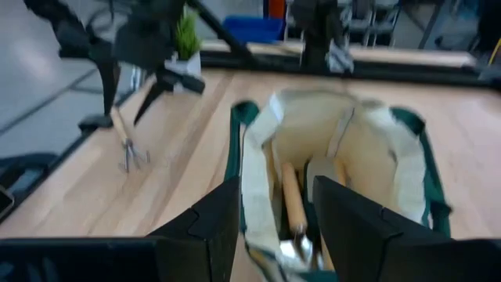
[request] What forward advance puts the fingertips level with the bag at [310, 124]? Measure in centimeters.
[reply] 16.6 centimeters
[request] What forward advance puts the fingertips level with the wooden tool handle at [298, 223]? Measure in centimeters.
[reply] 10.7 centimeters
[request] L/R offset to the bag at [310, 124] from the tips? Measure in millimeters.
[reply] right by 52 millimeters
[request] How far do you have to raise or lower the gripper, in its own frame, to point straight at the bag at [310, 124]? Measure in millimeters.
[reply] down by 21 millimeters
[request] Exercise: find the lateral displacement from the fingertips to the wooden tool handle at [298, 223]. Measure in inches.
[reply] right by 1.4 inches
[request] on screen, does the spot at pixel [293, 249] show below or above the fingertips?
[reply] below
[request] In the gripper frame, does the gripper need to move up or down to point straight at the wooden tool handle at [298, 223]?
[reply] down
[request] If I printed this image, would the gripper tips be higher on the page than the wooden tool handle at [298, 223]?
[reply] yes
